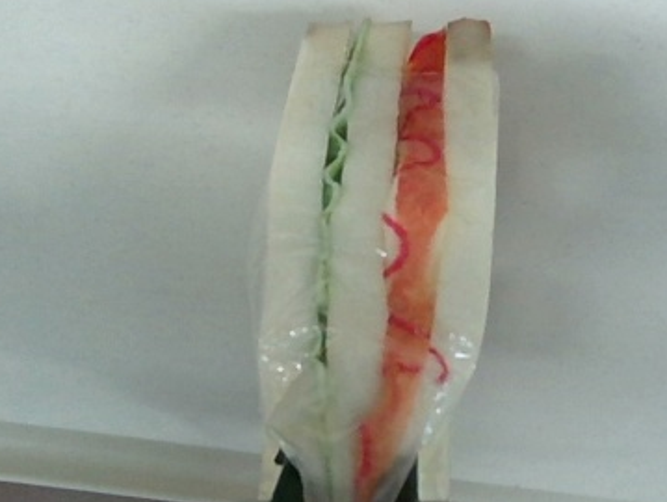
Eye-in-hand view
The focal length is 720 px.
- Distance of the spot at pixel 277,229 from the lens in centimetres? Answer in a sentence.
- The distance from the camera to the spot at pixel 277,229 is 15.1 centimetres.
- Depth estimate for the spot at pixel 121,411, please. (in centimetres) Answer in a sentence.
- In camera coordinates, the spot at pixel 121,411 has a depth of 28.2 centimetres.
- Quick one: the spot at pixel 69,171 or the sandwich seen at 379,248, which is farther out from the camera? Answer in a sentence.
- In this photo, of the sandwich seen at 379,248 and the spot at pixel 69,171, the more distant one is the spot at pixel 69,171.
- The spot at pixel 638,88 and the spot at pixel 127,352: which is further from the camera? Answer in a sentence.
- Of the spot at pixel 638,88 and the spot at pixel 127,352, the camera is farther from the spot at pixel 127,352.
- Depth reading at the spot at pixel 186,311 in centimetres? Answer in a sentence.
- Measured from the camera, the spot at pixel 186,311 is 25.9 centimetres away.
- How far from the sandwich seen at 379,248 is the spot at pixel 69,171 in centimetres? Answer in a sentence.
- A string stretched from the spot at pixel 69,171 to the sandwich seen at 379,248 would measure 13.3 centimetres.
